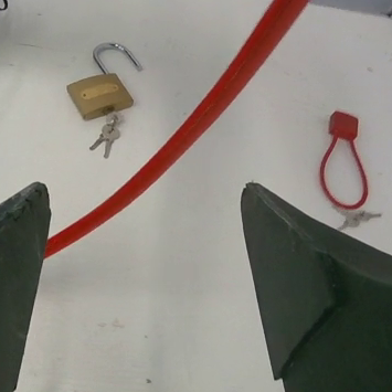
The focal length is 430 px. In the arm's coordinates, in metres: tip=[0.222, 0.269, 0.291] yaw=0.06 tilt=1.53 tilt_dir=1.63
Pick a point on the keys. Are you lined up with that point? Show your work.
Keys: at (106, 136)
Going straight down, the gripper lands at: (94, 354)
Gap right in the image ≈ -0.005 m, after correcting for the viewing angle (in raw pixels, the point is right of the landing spot)
Gap up in the image ≈ 0.232 m
Image right, in the arm's axes = (cos(yaw), sin(yaw)) = (cos(0.06), sin(0.06)) = (0.998, 0.060)
Image up, in the arm's axes = (-sin(yaw), cos(yaw)) = (-0.060, 0.998)
Move = gap right × image right + gap up × image up = -0.005 × (0.998, 0.060) + 0.232 × (-0.060, 0.998) = (-0.019, 0.231) m
Goal = tip + move = (0.222, 0.269) + (-0.019, 0.231) = (0.203, 0.500) m
Distance to move = √((-0.019)² + 0.231²) = 0.232 m
Lined up (within 0.02 m)? 0.232 ≥ 0.02, so no
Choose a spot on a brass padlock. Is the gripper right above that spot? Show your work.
Brass padlock: at (99, 93)
Going straight down, the gripper lands at: (94, 354)
Gap right in the image ≈ -0.018 m
Gap up in the image ≈ 0.285 m
Image right, in the arm's axes = (cos(yaw), sin(yaw)) = (cos(0.06), sin(0.06)) = (0.998, 0.060)
Image up, in the arm's axes = (-sin(yaw), cos(yaw)) = (-0.060, 0.998)
Move = gap right × image right + gap up × image up = -0.018 × (0.998, 0.060) + 0.285 × (-0.060, 0.998) = (-0.035, 0.283) m
Goal = tip + move = (0.222, 0.269) + (-0.035, 0.283) = (0.187, 0.552) m
Distance to move = √((-0.035)² + 0.283²) = 0.285 m
Lined up (within 0.02 m)? 0.285 ≥ 0.02, so no
